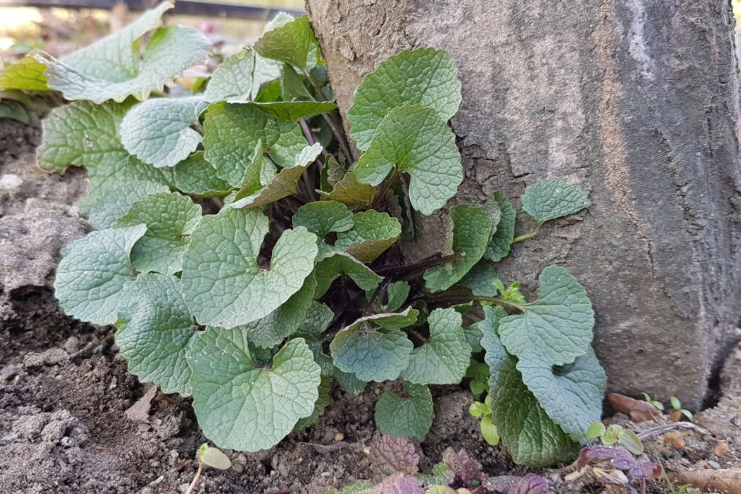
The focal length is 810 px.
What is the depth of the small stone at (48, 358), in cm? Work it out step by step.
Edge pixels: (22, 362), (69, 353)
Actual size ≈ 2.4 cm
Size in the image = sqrt((69 - 22)^2 + (362 - 353)^2) = 48 px
Distance from the camera = focal length * actual size / size in the image = 810 * 2.4 / 48 = 40.5 cm
